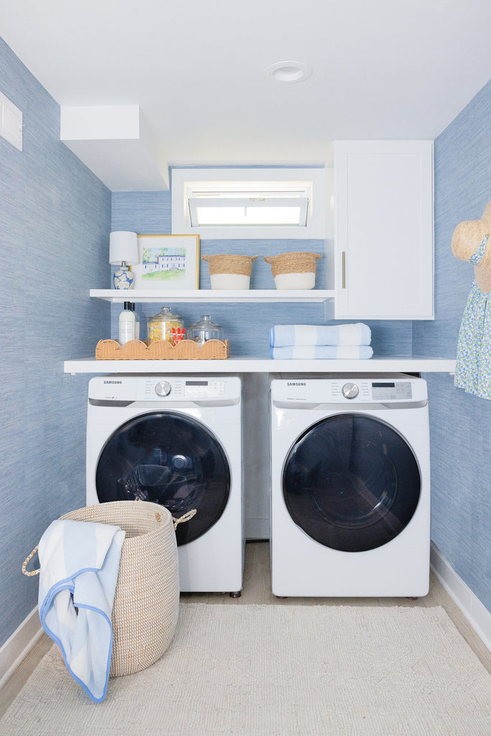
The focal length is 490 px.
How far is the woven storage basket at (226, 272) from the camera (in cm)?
251.0
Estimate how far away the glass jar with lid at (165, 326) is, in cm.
242.6
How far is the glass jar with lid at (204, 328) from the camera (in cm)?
246.5
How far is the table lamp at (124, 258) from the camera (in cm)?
260.4
